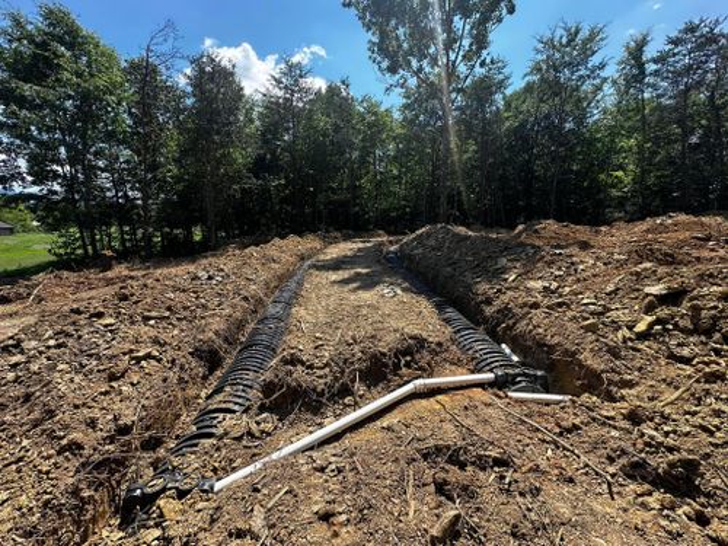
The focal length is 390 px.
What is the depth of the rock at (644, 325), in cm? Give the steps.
Edge pixels: (653, 315), (635, 335)
Actual size: about 21.6 cm
Size in pixels = sqrt((653 - 635)^2 + (335 - 315)^2) = 27 px
Distance = focal length * actual size / size in pixels = 390 * 21.6 / 27 = 312.0 cm
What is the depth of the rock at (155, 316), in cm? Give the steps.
Edge pixels: (141, 316), (169, 315)
Actual size: about 29.7 cm
Size in pixels = sqrt((169 - 141)^2 + (316 - 315)^2) = 28 px
Distance = focal length * actual size / size in pixels = 390 * 29.7 / 28 = 413.7 cm
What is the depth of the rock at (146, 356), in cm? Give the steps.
Edge pixels: (129, 357), (160, 354)
Actual size: about 27.3 cm
Size in pixels = sqrt((160 - 129)^2 + (357 - 354)^2) = 31 px
Distance = focal length * actual size / size in pixels = 390 * 27.3 / 31 = 343.5 cm
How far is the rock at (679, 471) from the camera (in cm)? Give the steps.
Edge pixels: (658, 472), (701, 472)
Actual size: about 21.8 cm
Size in pixels = 701 - 658 = 43 px
Distance = focal length * actual size / size in pixels = 390 * 21.8 / 43 = 197.7 cm
